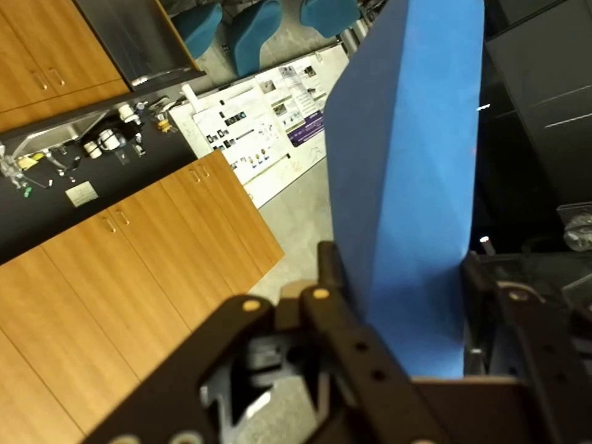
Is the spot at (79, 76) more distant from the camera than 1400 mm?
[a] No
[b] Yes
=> b
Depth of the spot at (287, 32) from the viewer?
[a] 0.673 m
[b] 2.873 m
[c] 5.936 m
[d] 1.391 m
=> c
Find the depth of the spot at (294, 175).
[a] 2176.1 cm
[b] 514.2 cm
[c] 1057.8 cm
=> b
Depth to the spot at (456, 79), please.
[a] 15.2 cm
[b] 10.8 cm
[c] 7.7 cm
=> a
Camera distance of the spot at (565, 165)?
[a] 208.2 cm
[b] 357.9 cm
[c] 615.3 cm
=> c
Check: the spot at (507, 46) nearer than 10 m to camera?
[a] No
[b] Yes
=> b
